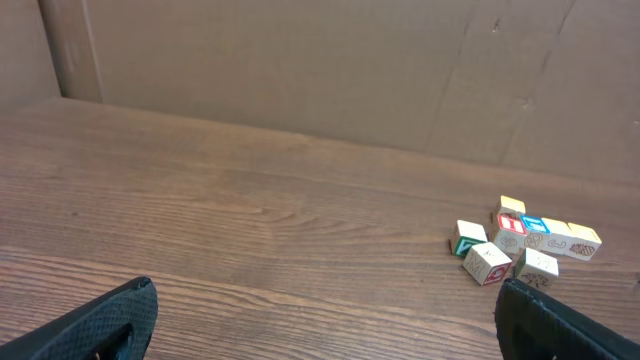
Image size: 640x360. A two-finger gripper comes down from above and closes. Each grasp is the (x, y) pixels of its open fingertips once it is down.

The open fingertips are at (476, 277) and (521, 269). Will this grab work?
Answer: No

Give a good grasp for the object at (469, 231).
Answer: [[445, 232], [494, 286]]

